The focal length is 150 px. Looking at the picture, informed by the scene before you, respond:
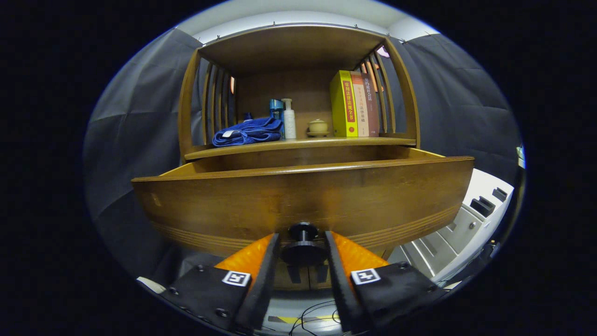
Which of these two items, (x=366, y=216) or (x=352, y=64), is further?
(x=352, y=64)

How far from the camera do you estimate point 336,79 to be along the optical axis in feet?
1.567

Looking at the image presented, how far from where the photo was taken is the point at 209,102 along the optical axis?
0.406 metres

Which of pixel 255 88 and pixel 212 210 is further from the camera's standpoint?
pixel 255 88

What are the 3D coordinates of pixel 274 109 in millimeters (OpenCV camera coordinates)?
(-114, -298, 556)

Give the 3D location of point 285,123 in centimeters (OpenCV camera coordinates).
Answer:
(-7.4, -24.0, 60.3)

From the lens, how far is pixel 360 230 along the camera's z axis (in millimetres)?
157

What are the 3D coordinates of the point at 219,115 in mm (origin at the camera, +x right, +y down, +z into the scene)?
(-315, -256, 474)

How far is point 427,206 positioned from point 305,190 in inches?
6.85

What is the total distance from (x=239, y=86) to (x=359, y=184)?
2.552ft

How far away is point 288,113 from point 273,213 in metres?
0.551

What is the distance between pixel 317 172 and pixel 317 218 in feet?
0.182

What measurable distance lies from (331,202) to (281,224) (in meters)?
0.058

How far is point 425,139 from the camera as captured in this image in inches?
39.98

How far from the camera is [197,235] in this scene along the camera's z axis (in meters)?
0.162

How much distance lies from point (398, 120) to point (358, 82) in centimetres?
76.9

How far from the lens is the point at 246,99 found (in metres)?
0.616

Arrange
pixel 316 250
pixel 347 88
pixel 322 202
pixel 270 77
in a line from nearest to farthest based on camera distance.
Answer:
pixel 316 250
pixel 322 202
pixel 347 88
pixel 270 77

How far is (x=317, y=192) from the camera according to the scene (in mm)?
141

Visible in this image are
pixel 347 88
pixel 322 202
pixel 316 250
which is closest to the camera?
pixel 316 250

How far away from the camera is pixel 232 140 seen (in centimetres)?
40.4

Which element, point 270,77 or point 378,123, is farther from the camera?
point 270,77

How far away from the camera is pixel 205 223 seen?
15.4 cm
